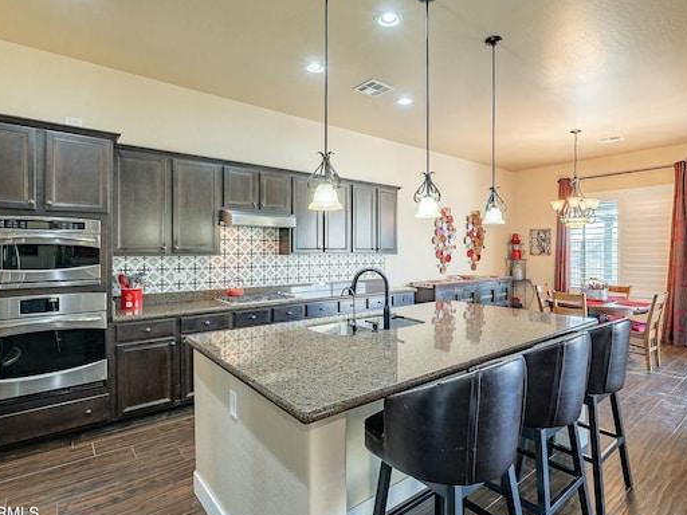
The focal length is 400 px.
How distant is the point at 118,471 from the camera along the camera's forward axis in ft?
8.75

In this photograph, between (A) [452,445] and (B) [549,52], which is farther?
(B) [549,52]

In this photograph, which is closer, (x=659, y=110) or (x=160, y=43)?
(x=160, y=43)

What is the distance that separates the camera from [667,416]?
3.20m

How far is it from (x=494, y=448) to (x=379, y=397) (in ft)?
1.45

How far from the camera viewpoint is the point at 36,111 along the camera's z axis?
336 centimetres

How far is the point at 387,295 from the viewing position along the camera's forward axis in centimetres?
239

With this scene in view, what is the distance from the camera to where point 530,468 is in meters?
2.49

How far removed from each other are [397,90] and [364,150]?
1.62m

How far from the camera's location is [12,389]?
2.83 m

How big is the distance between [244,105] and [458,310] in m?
3.10

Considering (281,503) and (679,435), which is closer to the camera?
(281,503)

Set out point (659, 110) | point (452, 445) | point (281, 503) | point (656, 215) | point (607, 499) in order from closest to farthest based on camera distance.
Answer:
point (452, 445), point (281, 503), point (607, 499), point (659, 110), point (656, 215)

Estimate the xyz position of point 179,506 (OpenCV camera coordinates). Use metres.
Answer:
(-0.89, 1.36, 2.29)

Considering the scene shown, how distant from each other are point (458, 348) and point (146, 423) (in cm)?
268

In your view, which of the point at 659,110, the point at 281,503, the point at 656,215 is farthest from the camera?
the point at 656,215

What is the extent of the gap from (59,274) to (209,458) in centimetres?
174

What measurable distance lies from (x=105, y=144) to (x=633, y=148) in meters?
6.85

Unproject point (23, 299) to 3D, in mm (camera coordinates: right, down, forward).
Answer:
(-2104, 277, 2832)

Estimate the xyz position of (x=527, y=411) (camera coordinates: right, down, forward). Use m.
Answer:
(0.83, 0.69, 1.77)

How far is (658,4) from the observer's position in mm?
2399

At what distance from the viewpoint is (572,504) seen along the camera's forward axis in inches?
84.2

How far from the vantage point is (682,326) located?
5410 mm
